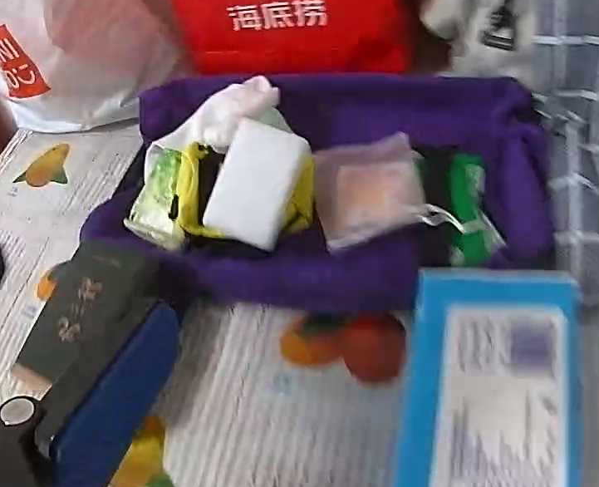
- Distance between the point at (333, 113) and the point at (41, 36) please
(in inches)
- 11.5 inches
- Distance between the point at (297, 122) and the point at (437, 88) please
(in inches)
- 5.2 inches
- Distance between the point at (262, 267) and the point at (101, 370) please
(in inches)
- 10.0 inches
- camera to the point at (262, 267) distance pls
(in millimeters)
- 345 millimeters
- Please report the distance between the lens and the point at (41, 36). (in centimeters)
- 41.1 centimeters
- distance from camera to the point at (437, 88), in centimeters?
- 42.1 centimeters
